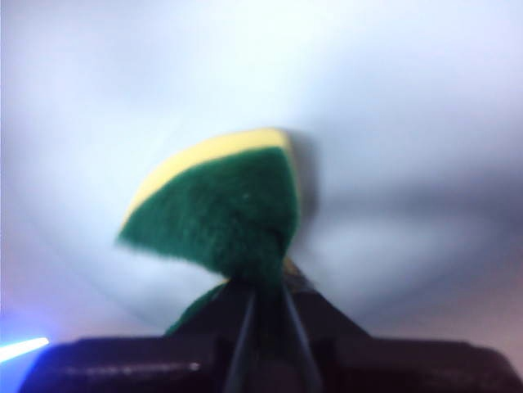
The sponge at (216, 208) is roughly 8 cm across.
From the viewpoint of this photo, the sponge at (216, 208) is 15 cm away.
